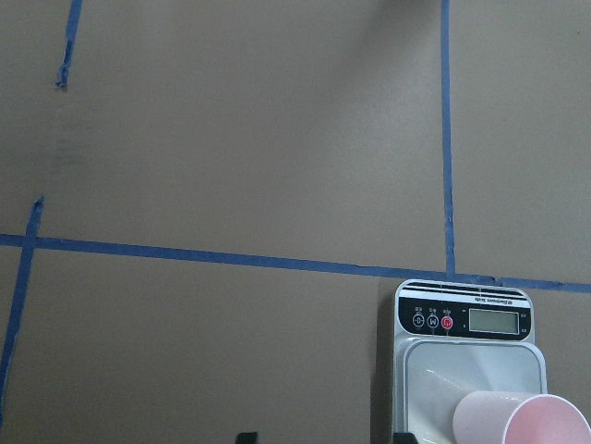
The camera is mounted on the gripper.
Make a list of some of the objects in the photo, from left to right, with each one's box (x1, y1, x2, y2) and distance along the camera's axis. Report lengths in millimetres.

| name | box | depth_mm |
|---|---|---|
| blue tape | [0, 197, 43, 427] | 379 |
| blue tape | [0, 235, 591, 293] | 381 |
| blue tape | [55, 0, 82, 88] | 423 |
| silver digital scale | [392, 280, 547, 444] | 395 |
| pink cup | [452, 391, 591, 444] | 343 |

